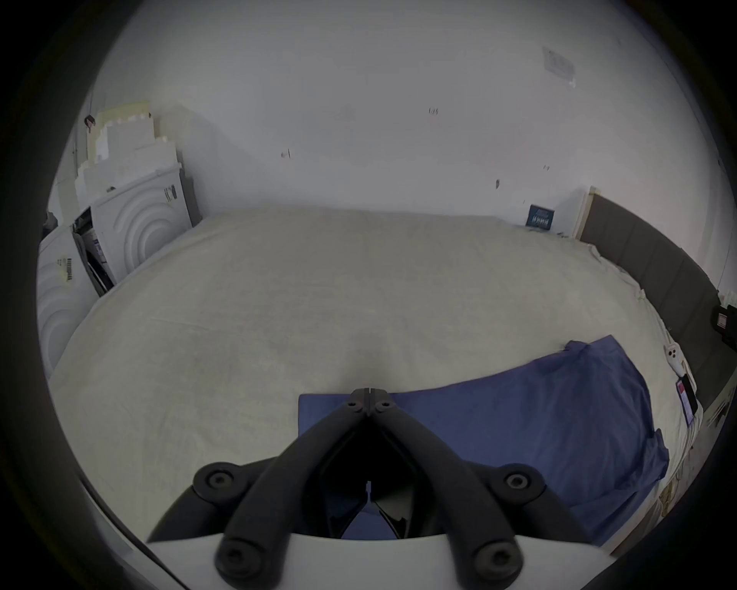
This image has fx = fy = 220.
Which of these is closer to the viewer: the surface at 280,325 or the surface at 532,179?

the surface at 280,325

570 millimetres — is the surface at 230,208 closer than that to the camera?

no

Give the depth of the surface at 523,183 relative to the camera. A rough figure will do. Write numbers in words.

seven hundred ninety-seven millimetres

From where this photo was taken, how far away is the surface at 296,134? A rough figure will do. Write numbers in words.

seven hundred sixty-two millimetres

